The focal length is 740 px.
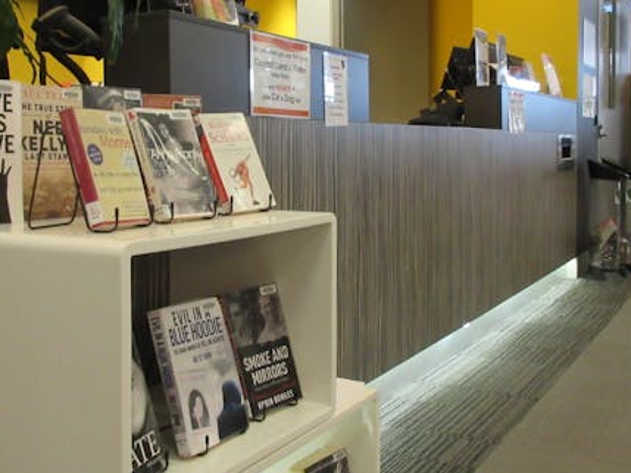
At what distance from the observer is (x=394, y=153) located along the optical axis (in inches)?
99.6

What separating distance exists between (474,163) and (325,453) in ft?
6.61

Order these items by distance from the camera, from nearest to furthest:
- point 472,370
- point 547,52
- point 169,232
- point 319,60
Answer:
1. point 169,232
2. point 319,60
3. point 472,370
4. point 547,52

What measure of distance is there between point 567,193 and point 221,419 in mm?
4094

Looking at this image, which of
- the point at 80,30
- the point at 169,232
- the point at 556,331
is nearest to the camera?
the point at 169,232

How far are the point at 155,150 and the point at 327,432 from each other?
2.11 feet

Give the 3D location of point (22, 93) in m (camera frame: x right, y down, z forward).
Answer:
(-0.49, -0.24, 1.22)

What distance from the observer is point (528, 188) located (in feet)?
13.3

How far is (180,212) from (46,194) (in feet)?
0.73

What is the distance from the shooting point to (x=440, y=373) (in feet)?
9.94

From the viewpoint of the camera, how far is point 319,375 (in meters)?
1.42

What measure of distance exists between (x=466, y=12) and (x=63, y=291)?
8.10m

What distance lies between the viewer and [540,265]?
14.2ft

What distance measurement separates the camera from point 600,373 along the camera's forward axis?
3039 millimetres

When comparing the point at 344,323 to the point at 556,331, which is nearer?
the point at 344,323

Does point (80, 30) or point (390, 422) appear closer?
point (80, 30)

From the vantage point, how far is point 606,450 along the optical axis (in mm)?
2303

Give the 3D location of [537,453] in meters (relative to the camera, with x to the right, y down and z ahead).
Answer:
(0.67, 0.65, 2.28)

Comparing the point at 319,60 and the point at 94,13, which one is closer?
the point at 94,13

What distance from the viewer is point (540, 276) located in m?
4.34

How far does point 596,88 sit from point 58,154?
525 centimetres

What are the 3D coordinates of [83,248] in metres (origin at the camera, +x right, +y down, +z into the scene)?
(-0.30, 0.02, 0.96)

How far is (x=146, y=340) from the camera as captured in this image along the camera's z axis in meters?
1.42
